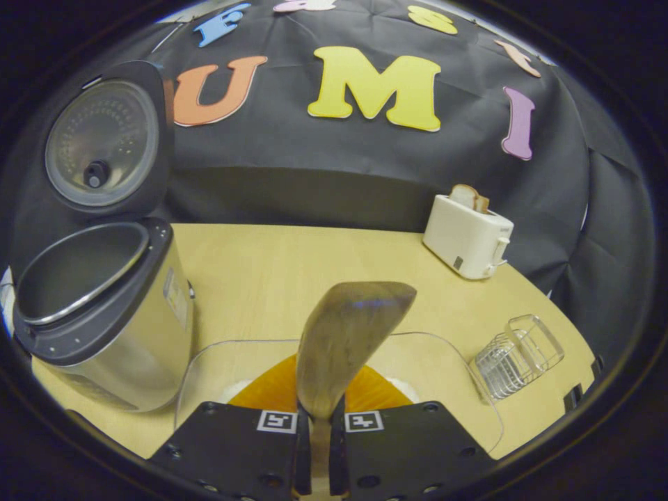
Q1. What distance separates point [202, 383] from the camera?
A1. It's about 7.3 in away.

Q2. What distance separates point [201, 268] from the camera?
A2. It's about 16.0 in away.

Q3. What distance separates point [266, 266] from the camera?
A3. It's about 17.4 in away.

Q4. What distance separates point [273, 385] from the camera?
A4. It's about 3.5 in away.

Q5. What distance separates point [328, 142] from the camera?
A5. It's about 22.4 in away.

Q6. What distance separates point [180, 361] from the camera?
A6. It's about 6.5 in away.

